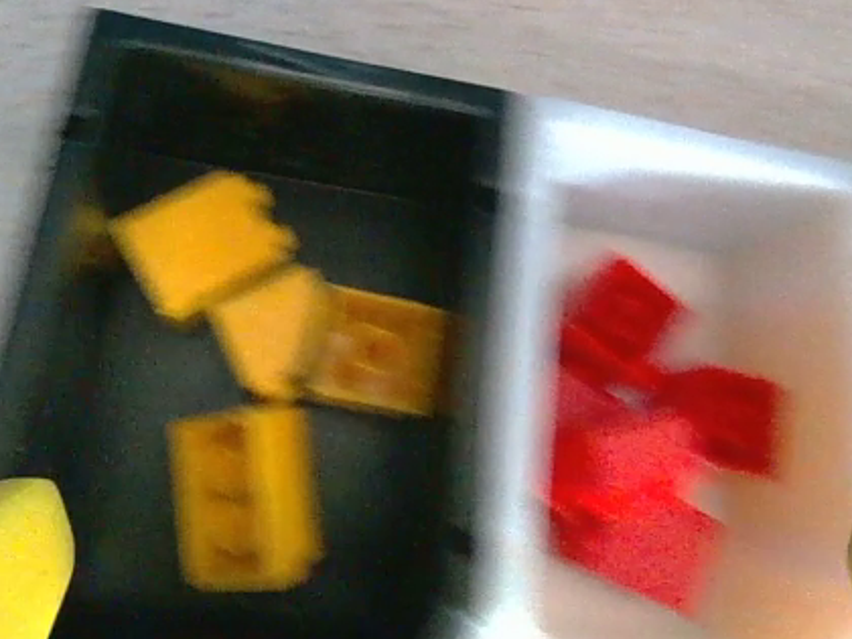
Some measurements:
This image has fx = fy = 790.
**Question:** Would taping a card over the left half of the image leave the yellow-orange plastic brick located at [199, 240] mostly uncovered?
**Answer:** no

**Question:** Which side of the gripper, right or left, faces toward the yellow-orange plastic brick located at [199, 240] in the camera image?
**Answer:** left

